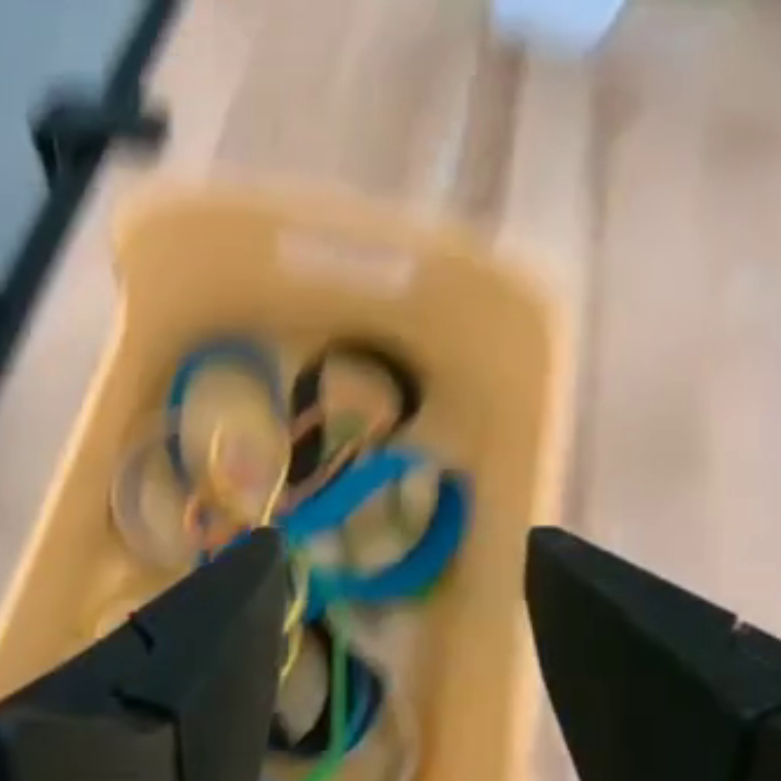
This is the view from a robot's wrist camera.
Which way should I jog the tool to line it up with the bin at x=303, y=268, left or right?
Easy: left.
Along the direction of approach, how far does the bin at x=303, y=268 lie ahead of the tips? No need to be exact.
That'd be 16 cm.
